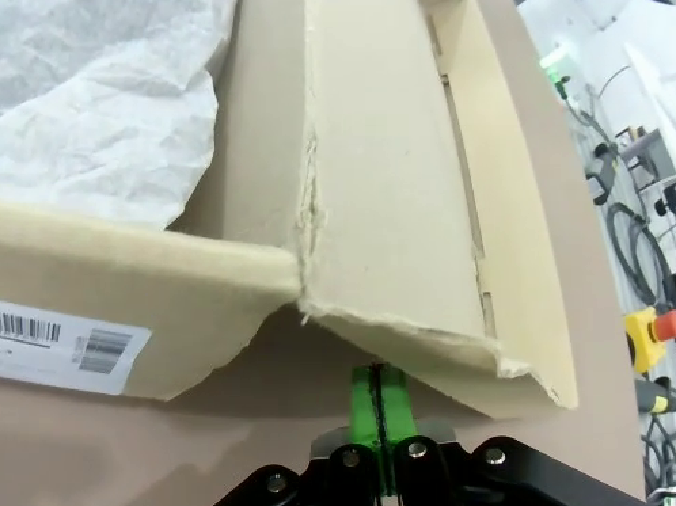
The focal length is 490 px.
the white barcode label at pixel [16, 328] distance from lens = 7.7 centimetres
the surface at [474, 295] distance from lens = 25.3 centimetres
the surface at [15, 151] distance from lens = 9.4 centimetres
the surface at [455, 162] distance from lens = 29.7 centimetres
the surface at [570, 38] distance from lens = 66.8 centimetres
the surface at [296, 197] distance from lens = 8.3 centimetres
